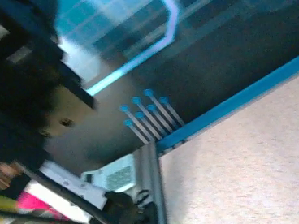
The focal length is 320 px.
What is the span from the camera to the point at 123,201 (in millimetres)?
525

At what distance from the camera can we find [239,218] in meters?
0.51

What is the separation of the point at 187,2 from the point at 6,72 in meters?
0.58

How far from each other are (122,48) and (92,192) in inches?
13.51

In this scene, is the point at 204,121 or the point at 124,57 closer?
the point at 124,57

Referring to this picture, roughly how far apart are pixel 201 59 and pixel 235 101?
0.13 m

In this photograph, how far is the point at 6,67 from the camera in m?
0.15

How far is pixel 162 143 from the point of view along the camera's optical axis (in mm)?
826

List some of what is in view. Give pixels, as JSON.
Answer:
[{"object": "thin dark strand", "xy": [105, 221]}]

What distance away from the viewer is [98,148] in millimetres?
858

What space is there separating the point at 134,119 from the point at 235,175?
1.050 feet

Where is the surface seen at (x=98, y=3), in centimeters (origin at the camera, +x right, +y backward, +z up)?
(-10.1, -66.9, 21.8)

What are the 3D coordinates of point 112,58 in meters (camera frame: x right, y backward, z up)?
(-0.081, -0.730, 0.119)

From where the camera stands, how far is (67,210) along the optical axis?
48.8cm

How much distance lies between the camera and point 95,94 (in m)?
0.78

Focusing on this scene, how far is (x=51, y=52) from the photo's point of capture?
0.15 meters

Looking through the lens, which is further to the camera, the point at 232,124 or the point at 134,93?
the point at 134,93

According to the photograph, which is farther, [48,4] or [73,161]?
[73,161]
